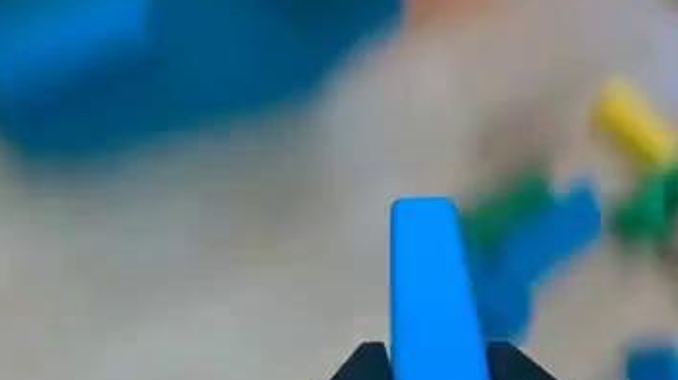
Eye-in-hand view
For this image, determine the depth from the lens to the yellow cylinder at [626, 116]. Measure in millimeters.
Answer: 412 millimeters.
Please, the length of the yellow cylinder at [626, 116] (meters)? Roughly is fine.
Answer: 0.07 meters.
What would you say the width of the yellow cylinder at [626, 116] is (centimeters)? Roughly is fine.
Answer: 3 centimeters.
